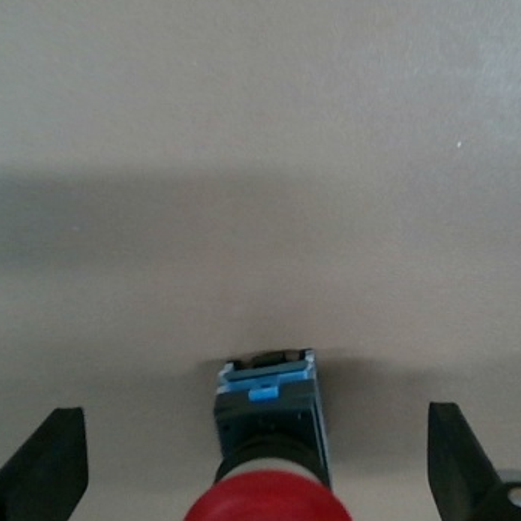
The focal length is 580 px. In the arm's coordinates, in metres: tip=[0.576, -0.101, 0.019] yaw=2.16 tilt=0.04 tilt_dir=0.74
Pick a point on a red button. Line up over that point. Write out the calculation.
Red button: pixel (259, 511)
Spot straight below the gripper: (260, 419)
Offset right in the image ≈ 0.003 m
Offset up in the image ≈ 0.006 m (measured parallel to the ground, though from here the point appears below the landing spot)
Image right, in the arm's axes = (cos(yaw), sin(yaw)) = (cos(2.16), sin(2.16)) = (-0.556, 0.831)
Image up, in the arm's axes = (-sin(yaw), cos(yaw)) = (-0.831, -0.556)
Move = offset right * image right + offset up * image up = 0.003 * (-0.556, 0.831) + 0.006 * (-0.831, -0.556) = (-0.007, -0.001) m
New position = tip + move = (0.576, -0.101) + (-0.007, -0.001) = (0.569, -0.102) m
Length of the move = sqrt((-0.007)^2 + (-0.001)^2) = 0.007 m
Already lined up (within 0.02 m)? 0.007 < 0.02, so yes
